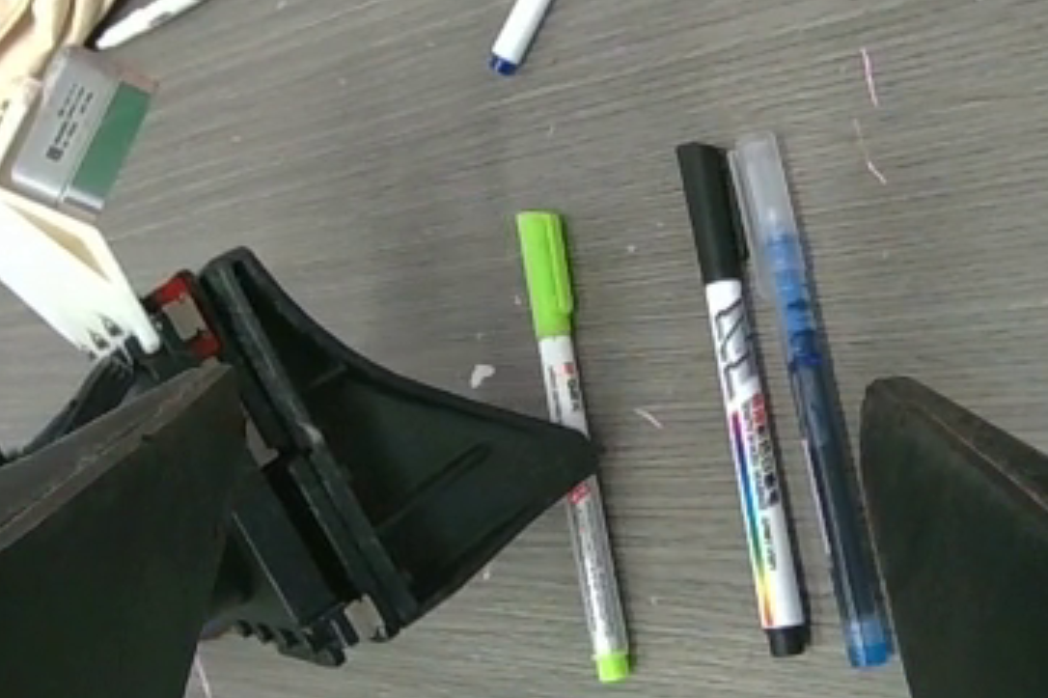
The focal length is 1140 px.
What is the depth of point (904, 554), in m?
0.131
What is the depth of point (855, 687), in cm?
28.7
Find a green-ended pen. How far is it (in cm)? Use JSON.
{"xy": [542, 241], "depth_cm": 35.1}
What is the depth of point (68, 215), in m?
0.256
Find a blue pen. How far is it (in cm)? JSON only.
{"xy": [757, 154], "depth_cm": 31.5}
